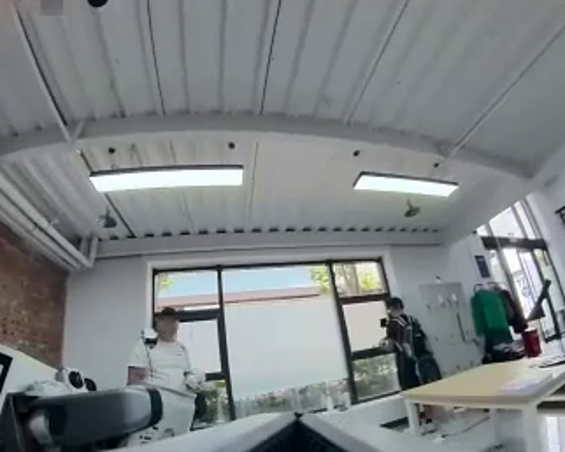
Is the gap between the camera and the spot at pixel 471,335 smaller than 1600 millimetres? No
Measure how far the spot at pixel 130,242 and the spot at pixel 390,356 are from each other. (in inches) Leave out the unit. 151.9
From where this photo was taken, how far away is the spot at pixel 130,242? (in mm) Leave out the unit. 3217
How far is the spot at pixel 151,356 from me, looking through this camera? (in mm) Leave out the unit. 1725
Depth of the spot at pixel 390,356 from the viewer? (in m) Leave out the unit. 3.231
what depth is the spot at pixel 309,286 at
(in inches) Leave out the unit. 144.0
